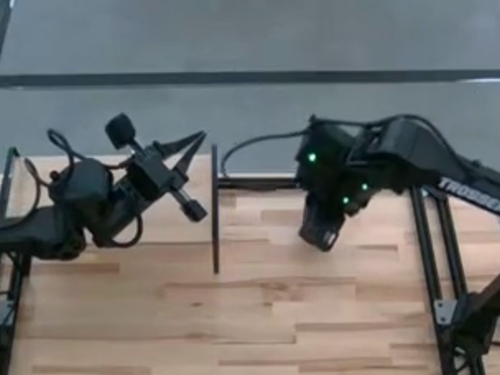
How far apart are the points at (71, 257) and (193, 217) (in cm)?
18.1
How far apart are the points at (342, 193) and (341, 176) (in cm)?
2.4
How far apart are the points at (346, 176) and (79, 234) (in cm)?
38.0
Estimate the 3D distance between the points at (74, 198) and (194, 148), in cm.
19.7
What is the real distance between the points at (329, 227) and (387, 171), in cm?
16.3
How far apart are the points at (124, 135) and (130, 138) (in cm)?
1.1
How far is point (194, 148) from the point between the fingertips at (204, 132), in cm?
3.2
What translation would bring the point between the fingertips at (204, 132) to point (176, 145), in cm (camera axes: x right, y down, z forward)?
-3.9, 2.3, -1.9
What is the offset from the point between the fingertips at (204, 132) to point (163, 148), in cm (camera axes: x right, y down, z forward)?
-5.7, 3.1, -3.6
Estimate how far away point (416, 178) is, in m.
0.662
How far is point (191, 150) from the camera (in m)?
0.749
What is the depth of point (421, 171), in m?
0.648
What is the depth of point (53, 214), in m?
0.731
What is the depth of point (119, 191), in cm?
72.2
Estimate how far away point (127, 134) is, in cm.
71.3
